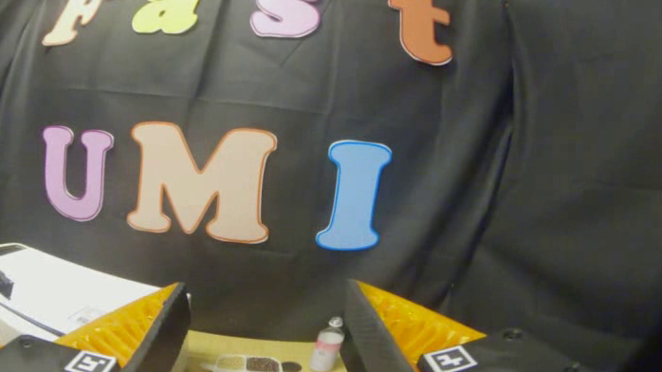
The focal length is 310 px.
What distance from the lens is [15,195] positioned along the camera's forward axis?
572 millimetres

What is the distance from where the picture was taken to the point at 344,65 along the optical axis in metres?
0.738

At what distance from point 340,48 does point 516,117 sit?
0.550 m

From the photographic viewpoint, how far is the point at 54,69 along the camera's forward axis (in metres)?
0.580

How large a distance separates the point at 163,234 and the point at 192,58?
538mm

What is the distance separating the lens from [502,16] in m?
0.759

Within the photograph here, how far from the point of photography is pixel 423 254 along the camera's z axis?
2.679ft

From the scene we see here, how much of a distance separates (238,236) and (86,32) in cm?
85.9

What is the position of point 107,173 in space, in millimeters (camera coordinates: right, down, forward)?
(-582, -26, 644)

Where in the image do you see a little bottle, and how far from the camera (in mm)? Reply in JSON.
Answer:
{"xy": [328, 344], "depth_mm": 624}

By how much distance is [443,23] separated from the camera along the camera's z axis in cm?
76.7

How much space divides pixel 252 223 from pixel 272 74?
1.415 feet

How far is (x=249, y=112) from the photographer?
2.329 feet

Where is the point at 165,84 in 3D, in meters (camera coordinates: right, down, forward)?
(-0.421, -0.296, 0.661)

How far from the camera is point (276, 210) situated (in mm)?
738
